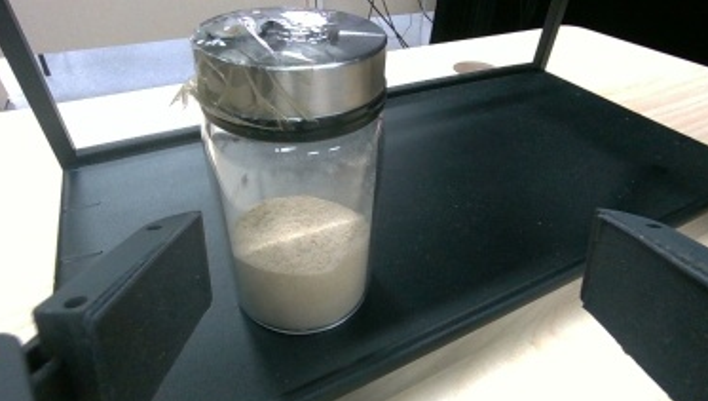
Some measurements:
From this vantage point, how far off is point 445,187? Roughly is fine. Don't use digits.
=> Ten inches
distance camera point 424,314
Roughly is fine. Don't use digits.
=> Seven inches
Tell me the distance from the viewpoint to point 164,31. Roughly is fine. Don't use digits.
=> Fifty-nine inches
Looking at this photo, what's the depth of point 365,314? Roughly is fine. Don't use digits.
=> Seven inches
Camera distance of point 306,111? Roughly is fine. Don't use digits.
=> Four inches
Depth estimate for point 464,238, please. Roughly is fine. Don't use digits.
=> Eight inches
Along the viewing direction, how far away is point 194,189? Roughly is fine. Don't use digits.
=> Nine inches
